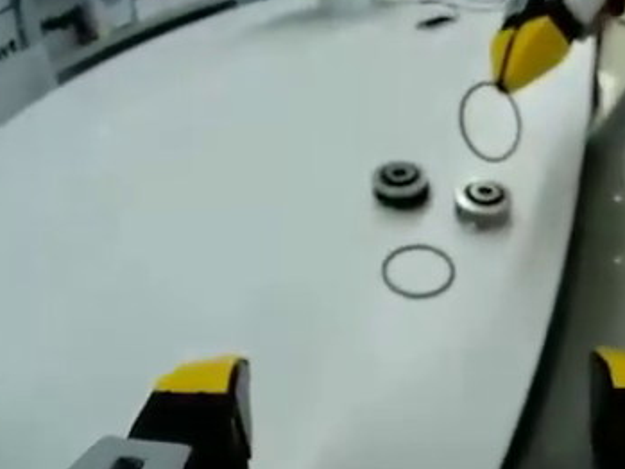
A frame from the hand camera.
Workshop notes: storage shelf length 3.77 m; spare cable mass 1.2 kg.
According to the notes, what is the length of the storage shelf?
3.77 m
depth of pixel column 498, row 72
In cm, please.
~18.0 cm
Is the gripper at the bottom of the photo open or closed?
Open
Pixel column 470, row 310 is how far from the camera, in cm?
~20.0 cm
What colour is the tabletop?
White
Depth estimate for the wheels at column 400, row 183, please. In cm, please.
~26.6 cm
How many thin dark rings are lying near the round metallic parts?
Two
